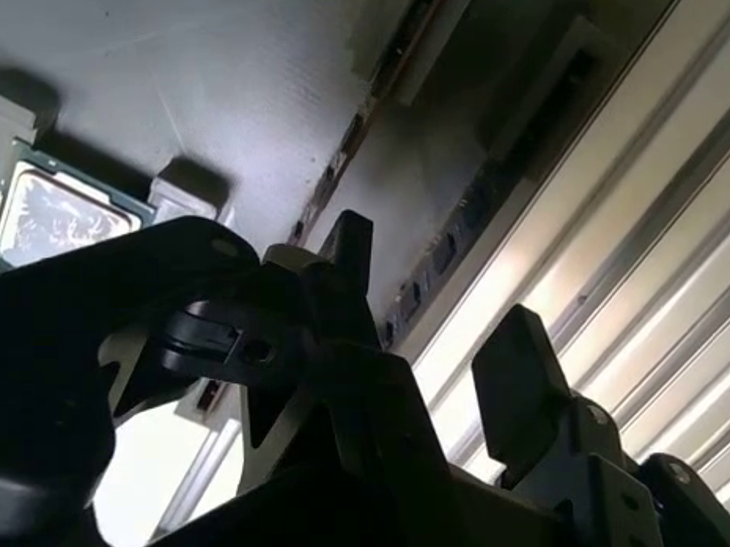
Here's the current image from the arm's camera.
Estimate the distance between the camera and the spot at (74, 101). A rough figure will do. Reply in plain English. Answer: I'd say 17 cm.
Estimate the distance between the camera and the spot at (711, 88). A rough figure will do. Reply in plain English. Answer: I'd say 16 cm.
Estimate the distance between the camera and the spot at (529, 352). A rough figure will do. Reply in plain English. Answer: I'd say 13 cm.
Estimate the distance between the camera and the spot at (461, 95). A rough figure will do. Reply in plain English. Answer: I'd say 16 cm.
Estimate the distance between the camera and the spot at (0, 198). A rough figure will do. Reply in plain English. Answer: I'd say 17 cm.
